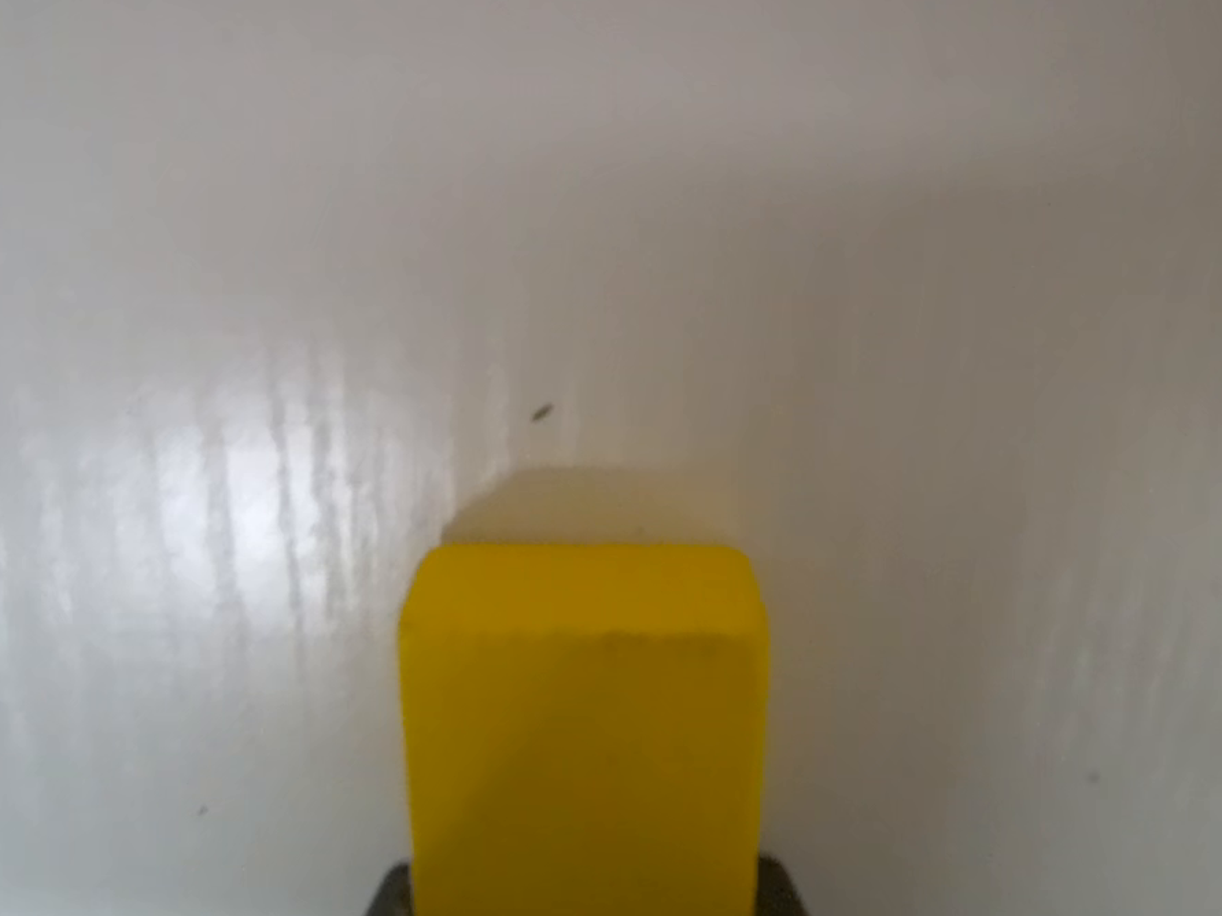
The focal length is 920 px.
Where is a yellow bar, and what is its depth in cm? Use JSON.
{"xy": [583, 664], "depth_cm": 7.3}
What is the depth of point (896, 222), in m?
0.082
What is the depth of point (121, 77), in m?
0.078
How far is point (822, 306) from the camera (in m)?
0.084
